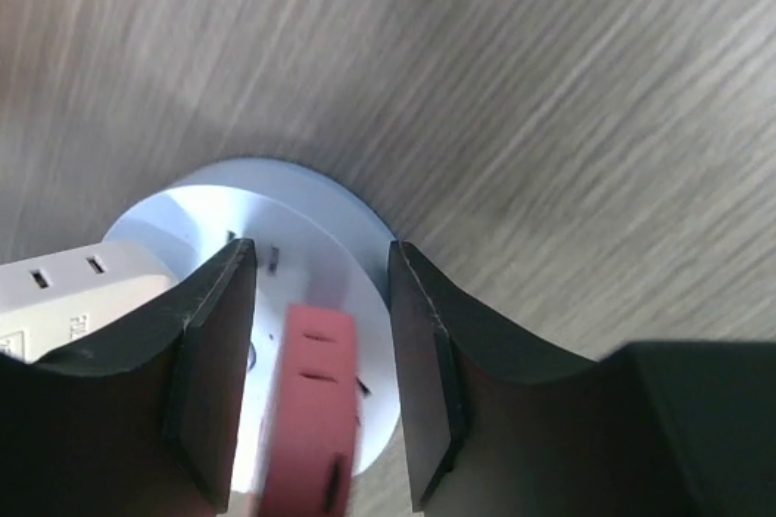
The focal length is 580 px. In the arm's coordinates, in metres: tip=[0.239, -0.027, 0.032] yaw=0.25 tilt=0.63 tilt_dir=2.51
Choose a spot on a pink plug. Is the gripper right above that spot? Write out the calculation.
Pink plug: at (308, 421)
Where the gripper would land: (322, 254)
Gap right in the picture ≈ 0.016 m, after correcting for the viewing angle (in raw pixels, the point is left of the landing spot)
Gap up in the picture ≈ -0.012 m
Picture right, in the arm's axes = (cos(yaw), sin(yaw)) = (cos(0.25), sin(0.25)) = (0.969, 0.247)
Picture up, in the arm's axes = (-sin(yaw), cos(yaw)) = (-0.247, 0.969)
Move = gap right × picture right + gap up × picture up = 0.016 × (0.969, 0.247) + (-0.012) × (-0.247, 0.969) = (0.018, -0.008) m
New position = tip + move = (0.239, -0.027) + (0.018, -0.008) = (0.257, -0.035) m
Distance to move = √(0.018² + (-0.008)²) = 0.01970 m
Lined up (within 0.02 m)? 0.01970 < 0.02, so yes
